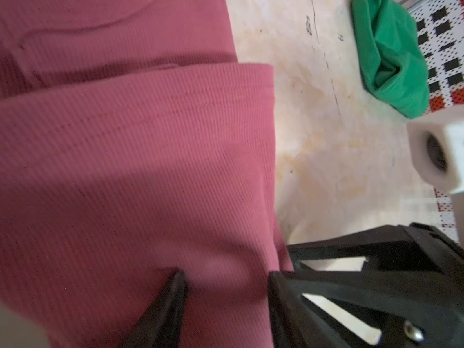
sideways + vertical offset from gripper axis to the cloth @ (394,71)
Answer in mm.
232 mm right and 83 mm up
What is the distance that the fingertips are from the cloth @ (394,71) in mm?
335 mm
